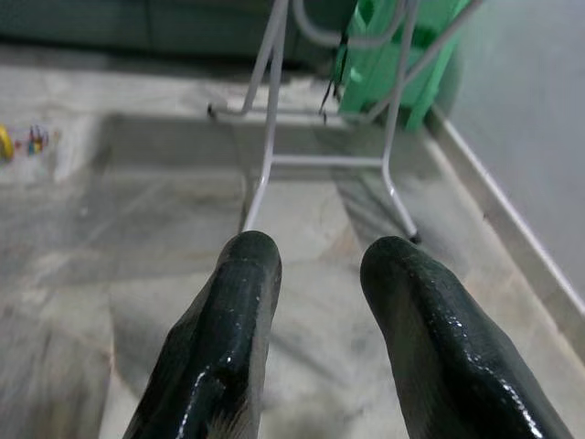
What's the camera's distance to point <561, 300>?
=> Looks like 97.0 cm.
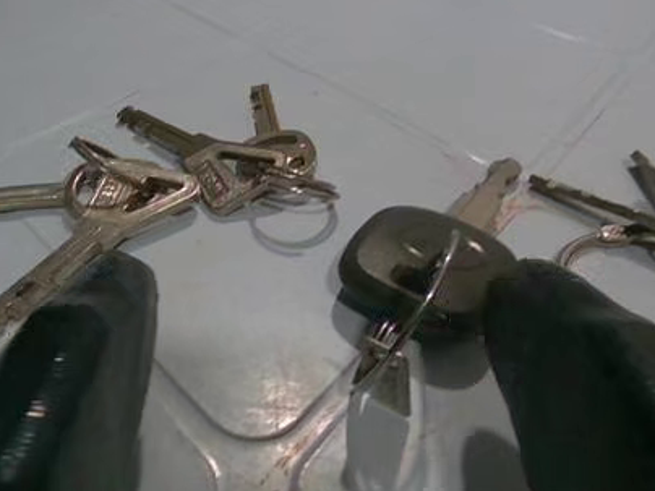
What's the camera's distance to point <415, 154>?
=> Looks like 17.5 cm.
